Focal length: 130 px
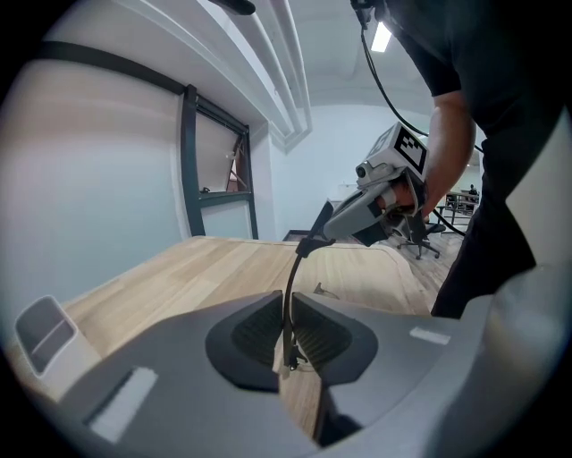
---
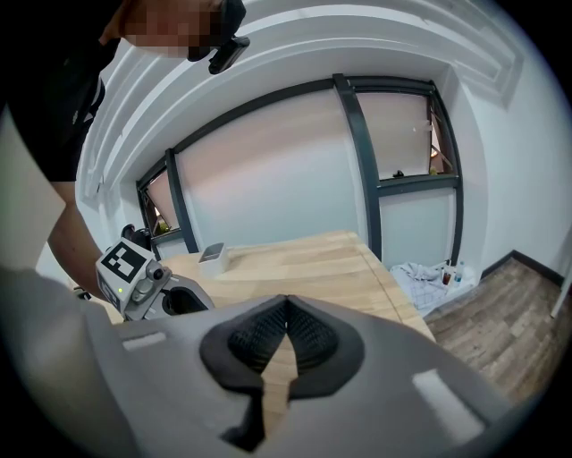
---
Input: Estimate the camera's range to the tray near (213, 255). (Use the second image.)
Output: ~19.3 in
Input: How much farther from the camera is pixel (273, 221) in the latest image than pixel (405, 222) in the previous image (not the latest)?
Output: 37.3 in
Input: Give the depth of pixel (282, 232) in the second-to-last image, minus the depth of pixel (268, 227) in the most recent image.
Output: 48.2 in
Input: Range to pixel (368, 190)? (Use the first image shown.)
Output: ~6.2 in
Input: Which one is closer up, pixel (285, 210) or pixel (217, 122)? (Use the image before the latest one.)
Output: pixel (217, 122)
